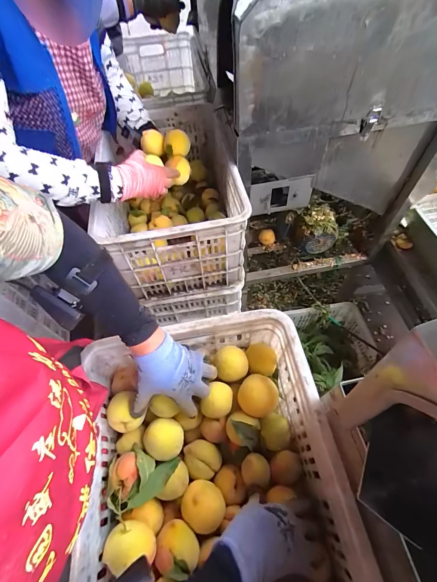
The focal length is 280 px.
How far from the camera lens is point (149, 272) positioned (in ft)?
2.355

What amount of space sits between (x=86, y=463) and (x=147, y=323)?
0.177 metres

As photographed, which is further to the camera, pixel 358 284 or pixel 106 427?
pixel 358 284

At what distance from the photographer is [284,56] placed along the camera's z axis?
53.0 centimetres

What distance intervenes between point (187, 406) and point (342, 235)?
1.095 m

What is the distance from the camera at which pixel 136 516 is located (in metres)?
0.421

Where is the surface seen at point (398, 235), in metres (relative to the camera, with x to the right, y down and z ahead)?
(0.721, -0.223, 1.131)

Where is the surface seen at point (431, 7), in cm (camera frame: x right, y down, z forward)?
(39.8, -53.0, 52.7)

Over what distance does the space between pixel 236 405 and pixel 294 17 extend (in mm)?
688

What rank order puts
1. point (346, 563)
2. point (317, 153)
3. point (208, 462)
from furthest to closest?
point (317, 153) > point (208, 462) > point (346, 563)

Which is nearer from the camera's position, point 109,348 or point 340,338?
point 109,348

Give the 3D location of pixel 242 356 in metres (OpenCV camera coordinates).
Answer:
(0.043, 0.120, 0.518)

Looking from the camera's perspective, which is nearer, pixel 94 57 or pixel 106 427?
pixel 106 427

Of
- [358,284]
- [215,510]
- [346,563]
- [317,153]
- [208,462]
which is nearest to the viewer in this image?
[346,563]

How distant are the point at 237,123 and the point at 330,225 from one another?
63.0cm

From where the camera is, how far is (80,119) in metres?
0.616

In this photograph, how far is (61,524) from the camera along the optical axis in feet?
0.775

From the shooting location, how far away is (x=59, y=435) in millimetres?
235

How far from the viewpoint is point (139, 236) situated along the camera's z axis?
23.16 inches

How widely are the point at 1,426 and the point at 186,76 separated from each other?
139.3cm

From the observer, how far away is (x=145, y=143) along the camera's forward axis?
720 mm

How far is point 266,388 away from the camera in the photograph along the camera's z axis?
480 millimetres

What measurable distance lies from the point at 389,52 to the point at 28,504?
85.4 centimetres
